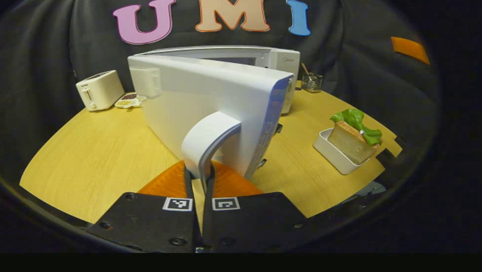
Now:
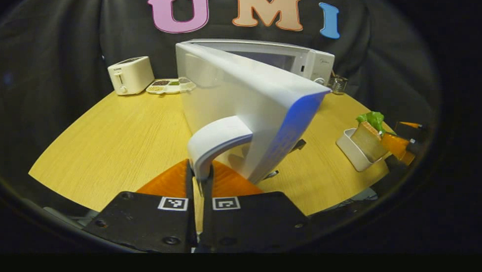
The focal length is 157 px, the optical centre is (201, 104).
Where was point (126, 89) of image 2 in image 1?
[95, 105]
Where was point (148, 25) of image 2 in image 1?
[114, 38]
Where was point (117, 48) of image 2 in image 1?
[86, 63]
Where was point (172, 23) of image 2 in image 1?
[137, 34]
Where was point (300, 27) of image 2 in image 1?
[266, 28]
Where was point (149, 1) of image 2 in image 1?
[114, 12]
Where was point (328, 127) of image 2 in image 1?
[302, 127]
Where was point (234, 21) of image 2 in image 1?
[197, 27]
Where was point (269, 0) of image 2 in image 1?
[233, 2]
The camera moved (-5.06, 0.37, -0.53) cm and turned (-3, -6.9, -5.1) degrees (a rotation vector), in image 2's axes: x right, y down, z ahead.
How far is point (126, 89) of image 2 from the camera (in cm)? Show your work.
In image 1: (95, 105)
Lens distortion: too large to triangulate
Depth ≈ 57.4 cm
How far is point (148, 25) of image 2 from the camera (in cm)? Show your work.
In image 1: (114, 38)
Lens distortion: too large to triangulate
Depth ≈ 61.9 cm
